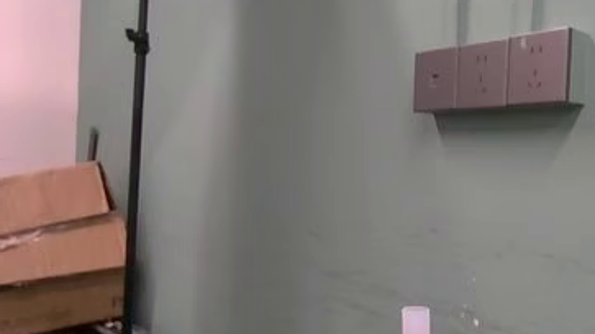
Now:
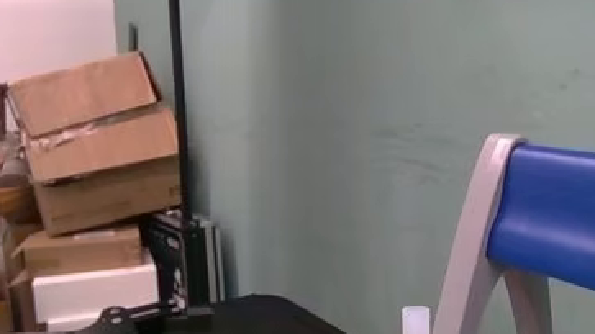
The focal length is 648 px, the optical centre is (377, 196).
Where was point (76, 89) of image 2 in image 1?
[28, 195]
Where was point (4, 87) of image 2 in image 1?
out of view
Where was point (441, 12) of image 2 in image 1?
[391, 170]
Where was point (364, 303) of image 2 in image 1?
out of view
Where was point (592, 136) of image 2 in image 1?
[524, 307]
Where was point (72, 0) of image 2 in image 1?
[37, 101]
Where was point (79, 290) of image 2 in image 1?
out of view
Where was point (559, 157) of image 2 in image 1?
out of view
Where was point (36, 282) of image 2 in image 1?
out of view
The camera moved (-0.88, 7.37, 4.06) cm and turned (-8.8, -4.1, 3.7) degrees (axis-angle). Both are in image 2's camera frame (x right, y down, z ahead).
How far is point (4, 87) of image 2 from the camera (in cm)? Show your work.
Same point in image 1: out of view, so can't triangulate
Estimated depth ≈ 168.7 cm
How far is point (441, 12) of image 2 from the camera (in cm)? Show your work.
Same point in image 1: (391, 170)
Lens distortion: small
Without the rotation = (391, 170) rotated by (8.8, 4.1, -3.7) degrees = (433, 66)
Disparity in y = 66 - 12 = 54 px
Pixels from centre = 66 - 196 = -130 px
Depth = (focal length * move down - pixels from centre * move ahead) / disparity = (648 * 7.37 - (-130) * 4.06) / 54 = (4775.76 - (-527.8)) / 54 = 5303.56 / 54 = 98.2 cm
